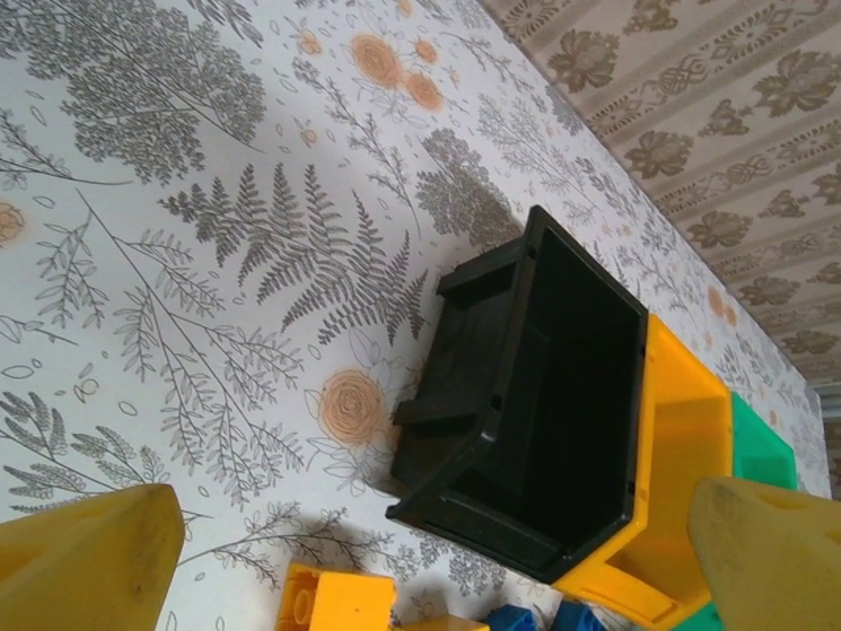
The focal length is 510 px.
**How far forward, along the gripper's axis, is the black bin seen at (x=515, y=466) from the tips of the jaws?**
0.191 metres

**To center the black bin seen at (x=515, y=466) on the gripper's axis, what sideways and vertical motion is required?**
right by 0.057 metres, then down by 0.164 metres

